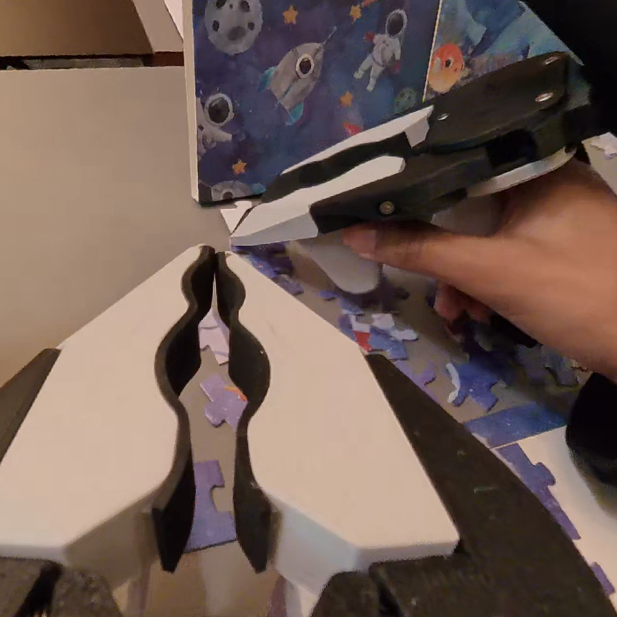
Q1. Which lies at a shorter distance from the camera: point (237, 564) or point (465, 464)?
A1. Point (465, 464)

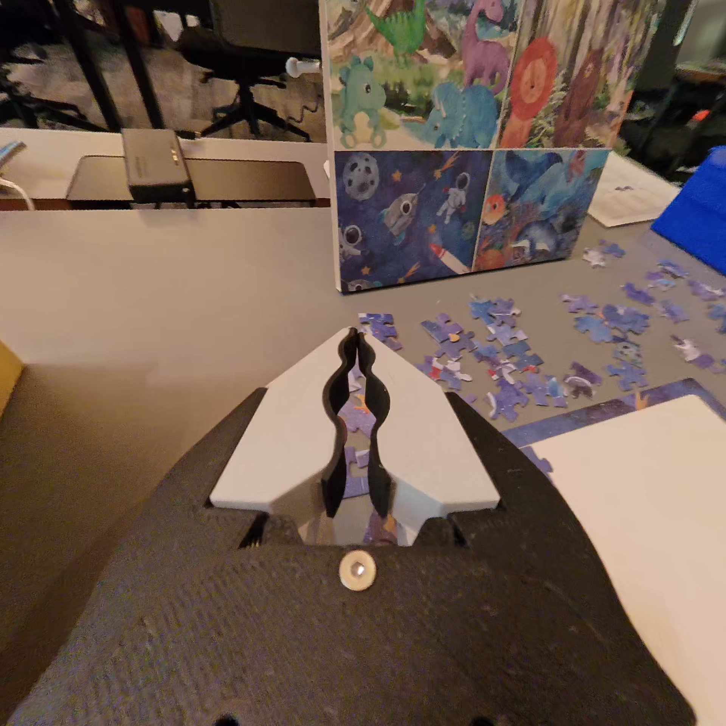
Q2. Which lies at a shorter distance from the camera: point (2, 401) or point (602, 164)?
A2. Point (2, 401)

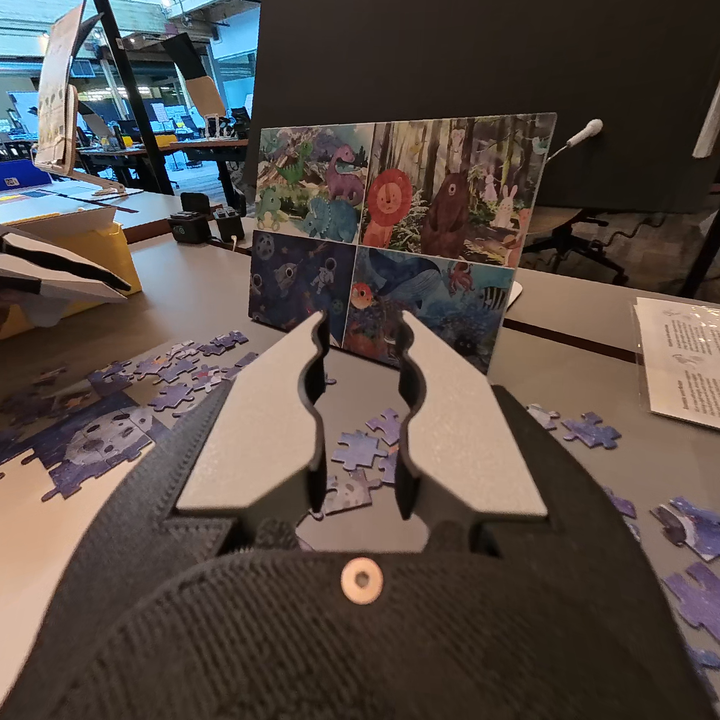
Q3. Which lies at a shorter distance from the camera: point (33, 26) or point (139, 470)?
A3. Point (139, 470)

